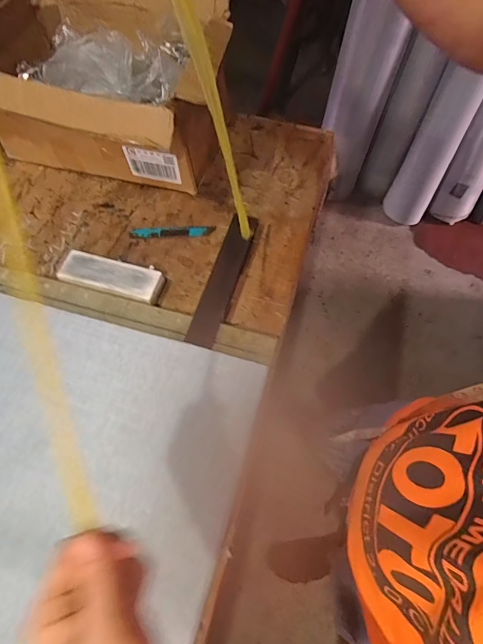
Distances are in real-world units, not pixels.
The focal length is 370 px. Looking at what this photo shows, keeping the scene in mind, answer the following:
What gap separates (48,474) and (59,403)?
0.325 ft

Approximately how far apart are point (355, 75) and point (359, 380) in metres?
1.066

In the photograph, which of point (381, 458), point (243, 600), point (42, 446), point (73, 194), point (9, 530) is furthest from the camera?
point (243, 600)

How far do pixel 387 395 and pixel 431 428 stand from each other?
3.682 ft

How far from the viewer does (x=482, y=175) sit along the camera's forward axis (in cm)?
149.1

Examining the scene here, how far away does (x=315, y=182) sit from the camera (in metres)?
0.783

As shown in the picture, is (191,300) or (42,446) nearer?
(42,446)

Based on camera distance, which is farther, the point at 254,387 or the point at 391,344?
the point at 391,344

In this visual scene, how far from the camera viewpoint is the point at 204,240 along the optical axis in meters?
0.716

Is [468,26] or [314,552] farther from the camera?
[314,552]

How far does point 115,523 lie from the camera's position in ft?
1.511

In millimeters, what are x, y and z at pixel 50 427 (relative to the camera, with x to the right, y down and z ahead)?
(-275, 152, 530)

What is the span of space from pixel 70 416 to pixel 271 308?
361 mm

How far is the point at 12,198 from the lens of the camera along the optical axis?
2.522ft

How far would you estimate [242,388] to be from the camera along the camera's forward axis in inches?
21.74

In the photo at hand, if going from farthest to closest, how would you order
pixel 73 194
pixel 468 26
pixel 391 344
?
pixel 391 344, pixel 73 194, pixel 468 26

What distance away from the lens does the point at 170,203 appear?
2.495 feet

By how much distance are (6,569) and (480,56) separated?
0.677m

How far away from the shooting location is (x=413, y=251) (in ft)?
5.439

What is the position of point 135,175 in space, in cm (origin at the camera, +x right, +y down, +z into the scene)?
(-21.8, -30.0, 75.3)

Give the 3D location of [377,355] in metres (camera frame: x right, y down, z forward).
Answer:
(0.541, 0.132, 1.458)

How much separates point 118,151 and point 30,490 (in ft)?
1.947

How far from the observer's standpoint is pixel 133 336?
1.947ft
